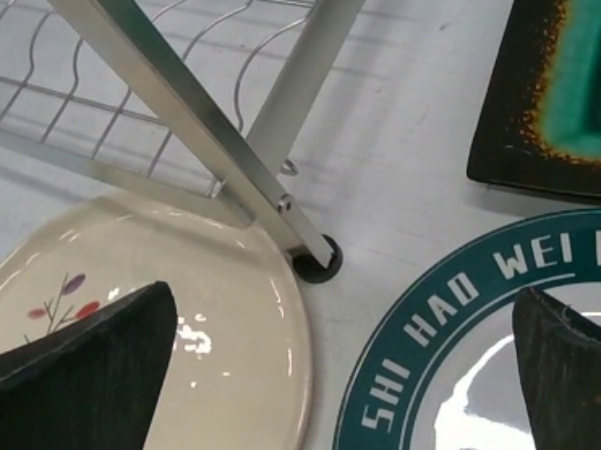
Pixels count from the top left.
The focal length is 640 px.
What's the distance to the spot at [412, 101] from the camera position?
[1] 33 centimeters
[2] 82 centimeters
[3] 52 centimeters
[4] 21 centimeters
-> [1] 33 centimeters
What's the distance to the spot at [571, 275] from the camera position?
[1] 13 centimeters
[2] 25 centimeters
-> [2] 25 centimeters
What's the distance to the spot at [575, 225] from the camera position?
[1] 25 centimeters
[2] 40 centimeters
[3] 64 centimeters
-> [1] 25 centimeters
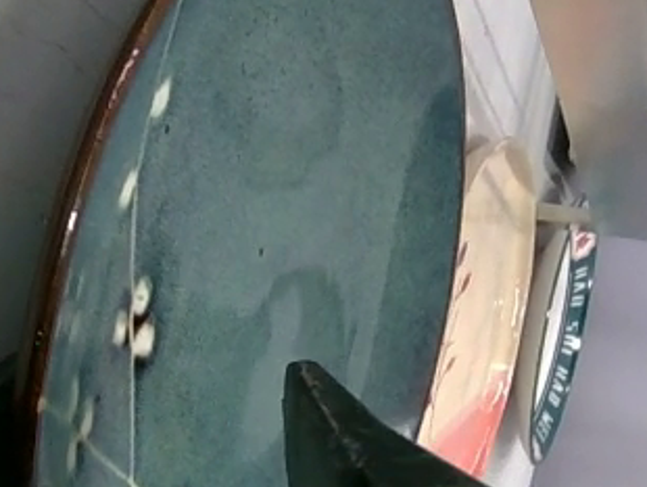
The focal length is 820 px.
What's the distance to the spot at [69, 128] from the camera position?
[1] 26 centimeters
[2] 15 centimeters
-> [2] 15 centimeters
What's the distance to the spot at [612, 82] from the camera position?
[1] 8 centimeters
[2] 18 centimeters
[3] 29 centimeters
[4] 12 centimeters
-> [3] 29 centimeters
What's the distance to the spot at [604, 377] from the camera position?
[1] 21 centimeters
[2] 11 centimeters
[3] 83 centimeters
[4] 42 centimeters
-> [3] 83 centimeters
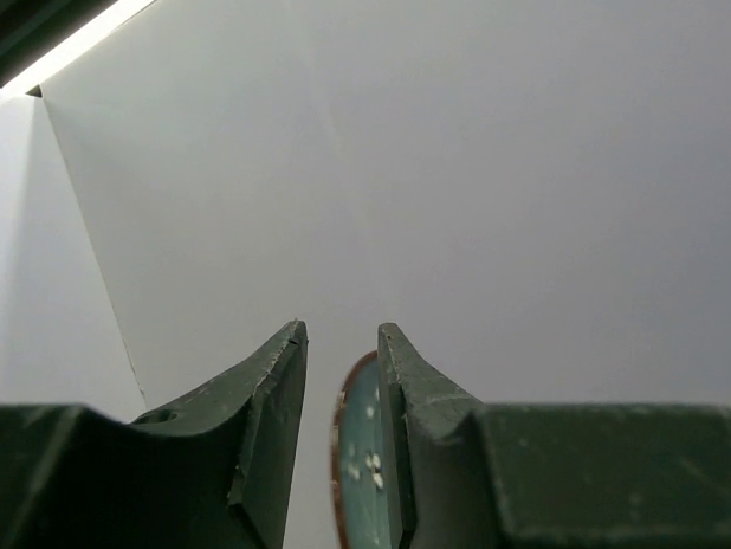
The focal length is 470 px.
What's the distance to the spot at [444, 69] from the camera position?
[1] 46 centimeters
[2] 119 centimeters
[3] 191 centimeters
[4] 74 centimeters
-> [1] 46 centimeters
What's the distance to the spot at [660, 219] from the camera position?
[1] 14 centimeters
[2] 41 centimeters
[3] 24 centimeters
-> [2] 41 centimeters
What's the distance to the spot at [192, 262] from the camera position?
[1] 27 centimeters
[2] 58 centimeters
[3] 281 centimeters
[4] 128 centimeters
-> [2] 58 centimeters
